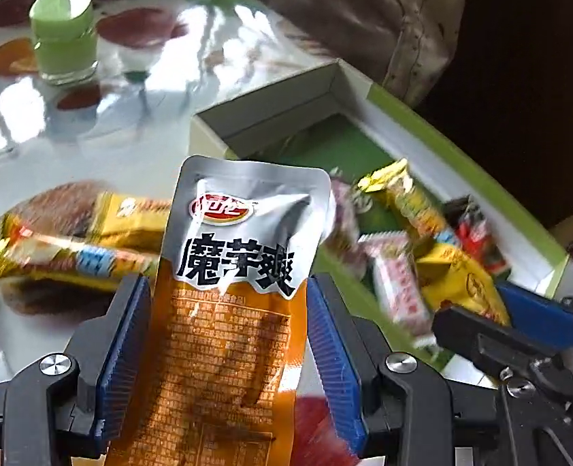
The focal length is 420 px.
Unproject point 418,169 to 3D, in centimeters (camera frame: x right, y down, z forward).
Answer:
(10.5, -4.7, 31.6)

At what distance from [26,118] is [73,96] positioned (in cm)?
4.3

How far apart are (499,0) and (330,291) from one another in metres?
0.911

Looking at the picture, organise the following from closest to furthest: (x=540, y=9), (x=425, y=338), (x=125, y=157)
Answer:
(x=425, y=338)
(x=125, y=157)
(x=540, y=9)

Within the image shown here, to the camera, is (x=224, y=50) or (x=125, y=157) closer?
(x=125, y=157)

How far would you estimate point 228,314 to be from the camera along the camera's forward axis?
124mm

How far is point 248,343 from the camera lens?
0.121 metres

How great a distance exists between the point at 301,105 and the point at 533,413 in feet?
0.973

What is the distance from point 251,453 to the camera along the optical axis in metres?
0.110

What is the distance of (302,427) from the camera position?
0.198m

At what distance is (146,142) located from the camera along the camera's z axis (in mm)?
272

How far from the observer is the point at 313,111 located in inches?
12.91

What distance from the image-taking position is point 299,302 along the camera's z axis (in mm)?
129

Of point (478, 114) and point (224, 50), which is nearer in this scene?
point (224, 50)

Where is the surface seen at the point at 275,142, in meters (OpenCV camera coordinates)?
(-0.008, -0.066, 0.300)

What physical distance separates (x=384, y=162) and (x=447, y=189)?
0.180ft

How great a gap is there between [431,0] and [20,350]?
0.707m

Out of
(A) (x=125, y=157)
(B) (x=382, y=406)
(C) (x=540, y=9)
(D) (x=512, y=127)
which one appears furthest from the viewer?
(D) (x=512, y=127)

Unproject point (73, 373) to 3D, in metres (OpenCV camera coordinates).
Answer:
(-0.041, 0.030, 0.073)

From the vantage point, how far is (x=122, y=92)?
0.295 metres

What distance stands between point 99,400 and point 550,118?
0.997 meters

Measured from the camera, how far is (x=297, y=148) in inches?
11.81

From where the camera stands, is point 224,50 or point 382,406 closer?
point 382,406
